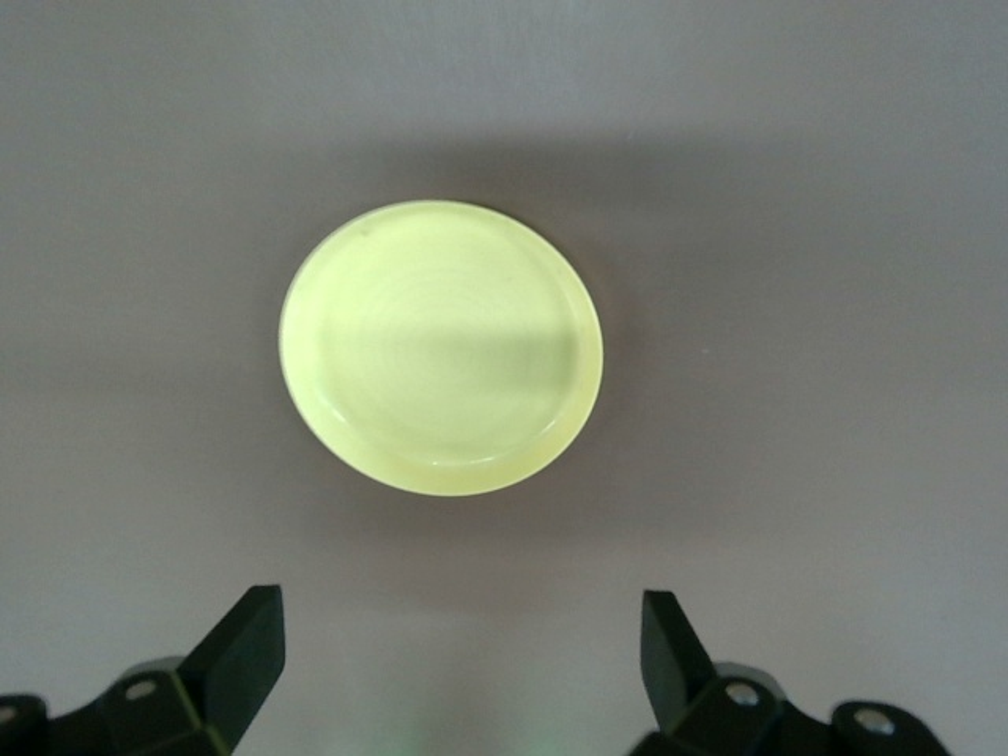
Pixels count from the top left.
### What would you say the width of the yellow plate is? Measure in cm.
The yellow plate has a width of 18.7 centimetres.

